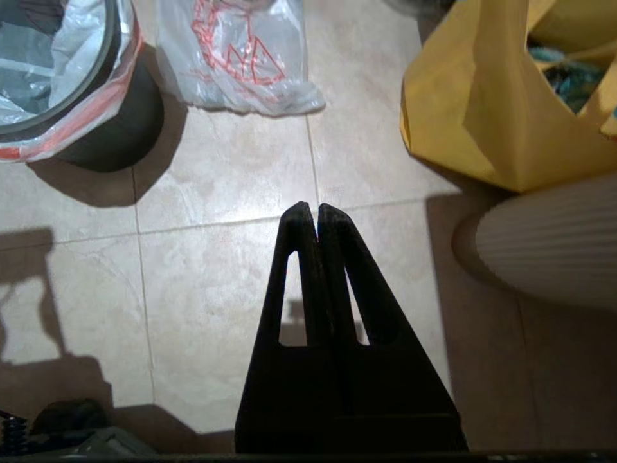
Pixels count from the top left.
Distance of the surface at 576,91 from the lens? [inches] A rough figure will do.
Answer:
I'd say 20 inches.
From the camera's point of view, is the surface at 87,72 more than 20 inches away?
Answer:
no
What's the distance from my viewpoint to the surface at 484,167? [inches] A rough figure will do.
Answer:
Looks like 23 inches.
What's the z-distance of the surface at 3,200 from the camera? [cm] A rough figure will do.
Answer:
About 67 centimeters from the camera.
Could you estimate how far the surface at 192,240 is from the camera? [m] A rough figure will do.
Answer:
Close to 0.68 meters.
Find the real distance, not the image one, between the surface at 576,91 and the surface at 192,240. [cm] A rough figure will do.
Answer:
approx 57 centimeters
